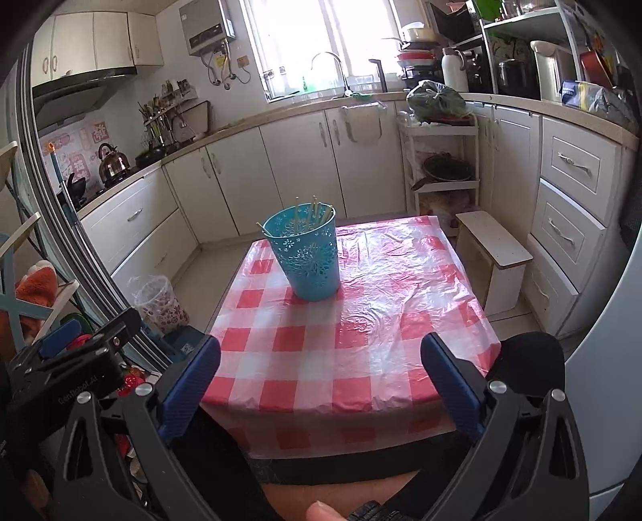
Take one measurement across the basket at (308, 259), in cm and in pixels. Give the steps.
Real span ≈ 18.9 cm
Edges: (298, 206), (305, 300)
Span in the image = √((305 − 298)² + (300 − 206)²) = 94 px
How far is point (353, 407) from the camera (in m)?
0.296
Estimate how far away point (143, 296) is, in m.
1.023
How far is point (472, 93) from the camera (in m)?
0.775
